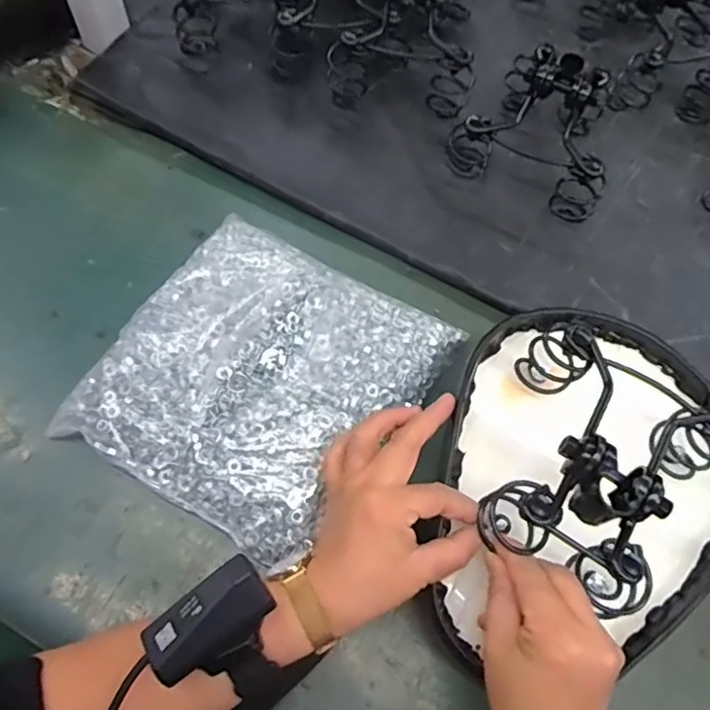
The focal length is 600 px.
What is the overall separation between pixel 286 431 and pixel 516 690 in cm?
23.3

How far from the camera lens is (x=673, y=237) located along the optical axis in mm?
596

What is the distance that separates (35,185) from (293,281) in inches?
12.33

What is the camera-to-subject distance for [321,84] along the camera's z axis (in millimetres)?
654

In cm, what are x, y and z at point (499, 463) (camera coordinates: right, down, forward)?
(10.5, 7.9, 43.9)

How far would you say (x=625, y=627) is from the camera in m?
0.402

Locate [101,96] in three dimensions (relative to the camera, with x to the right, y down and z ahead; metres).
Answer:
(-0.263, -0.269, 0.625)

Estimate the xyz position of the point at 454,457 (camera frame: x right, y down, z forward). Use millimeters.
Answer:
(69, 72, 420)

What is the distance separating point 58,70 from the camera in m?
0.676

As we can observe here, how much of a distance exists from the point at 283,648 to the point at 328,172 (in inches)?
17.13

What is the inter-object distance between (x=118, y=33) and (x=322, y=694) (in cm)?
68.4

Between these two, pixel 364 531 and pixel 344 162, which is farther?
pixel 344 162

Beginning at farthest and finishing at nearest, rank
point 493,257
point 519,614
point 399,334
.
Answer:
point 493,257, point 399,334, point 519,614

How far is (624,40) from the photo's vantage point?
0.715 metres

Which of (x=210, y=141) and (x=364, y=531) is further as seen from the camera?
(x=210, y=141)

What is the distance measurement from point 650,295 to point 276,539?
403 mm

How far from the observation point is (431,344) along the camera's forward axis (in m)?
0.521

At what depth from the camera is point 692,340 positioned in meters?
0.539

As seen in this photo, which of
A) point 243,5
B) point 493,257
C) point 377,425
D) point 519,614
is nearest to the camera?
point 519,614

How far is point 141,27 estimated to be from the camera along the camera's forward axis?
682mm

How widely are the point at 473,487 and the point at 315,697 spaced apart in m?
0.185

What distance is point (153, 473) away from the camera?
468 millimetres

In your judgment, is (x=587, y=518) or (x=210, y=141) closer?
(x=587, y=518)
